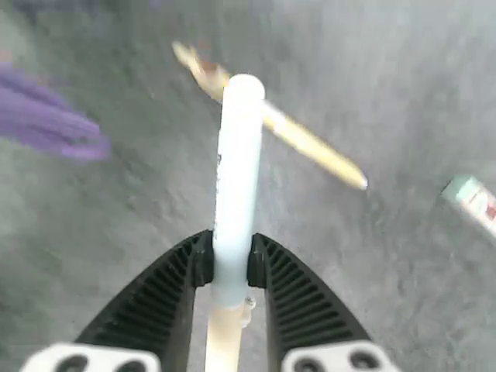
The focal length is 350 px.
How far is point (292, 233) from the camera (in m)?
0.233
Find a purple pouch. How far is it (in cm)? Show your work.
Position in the image: (36, 118)
Edge pixels: (33, 147), (62, 98)
Apparent span = sqrt((62 - 33)**2 + (147 - 98)**2) = 57 px
Real span ~ 3.5 cm
Depth = focal length * real span / apparent span = 350 * 3.5 / 57 = 21.5 cm
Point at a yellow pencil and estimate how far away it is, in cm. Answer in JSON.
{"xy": [211, 77], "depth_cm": 22.3}
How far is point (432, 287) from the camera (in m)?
0.242
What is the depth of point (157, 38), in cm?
21.9
